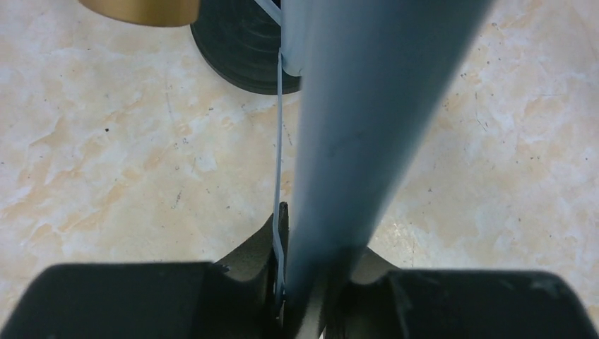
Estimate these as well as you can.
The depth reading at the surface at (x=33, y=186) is 19.6 cm.
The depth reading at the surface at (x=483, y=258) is 21.8 cm.
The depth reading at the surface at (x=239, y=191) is 20.8 cm.
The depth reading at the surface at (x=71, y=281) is 3.3 cm.
